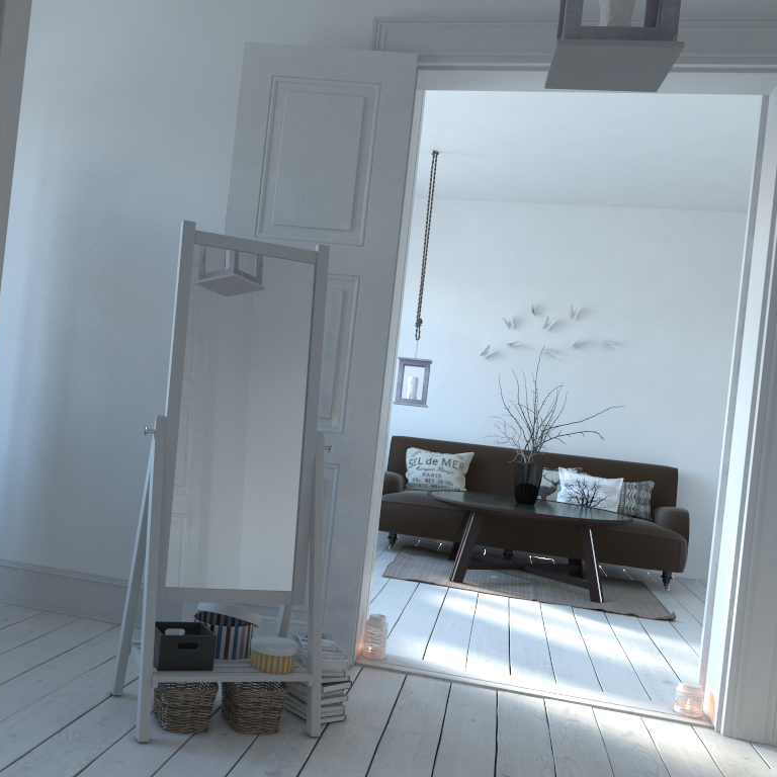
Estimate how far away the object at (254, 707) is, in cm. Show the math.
Edges: (221, 707), (284, 707)
Real span ≈ 19.1 cm
Apparent span = 284 - 221 = 63 px
Focal length ≈ 900 px
Distance = focal length · real span / apparent span = 900 · 19.1 / 63 = 272.9 cm
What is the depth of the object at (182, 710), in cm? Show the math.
Edges: (153, 700), (215, 700)
Real span ≈ 18.5 cm
Apparent span = 215 - 153 = 62 px
Distance = focal length · real span / apparent span = 900 · 18.5 / 62 = 268.5 cm
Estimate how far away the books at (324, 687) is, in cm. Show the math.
Edges: (290, 690), (350, 685)
Real span ≈ 19.2 cm
Apparent span = √((350 - 290)² + (690 - 685)²) = 60 px
Distance = focal length · real span / apparent span = 900 · 19.2 / 60 = 288.0 cm
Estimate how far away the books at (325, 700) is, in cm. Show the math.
Edges: (286, 699), (343, 705)
Real span ≈ 18.5 cm
Apparent span = √((343 - 286)² + (705 - 699)²) = 57 px
Distance = focal length · real span / apparent span = 900 · 18.5 / 57 = 292.1 cm
